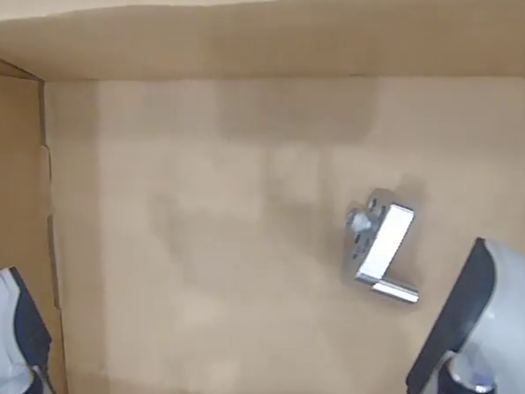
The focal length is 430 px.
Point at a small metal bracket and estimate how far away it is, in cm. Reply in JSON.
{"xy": [378, 229], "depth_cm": 16.9}
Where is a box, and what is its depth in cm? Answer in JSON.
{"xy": [515, 15], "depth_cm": 12.1}
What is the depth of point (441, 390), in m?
0.08
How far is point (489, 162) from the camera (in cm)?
17.4
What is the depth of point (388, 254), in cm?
17.0
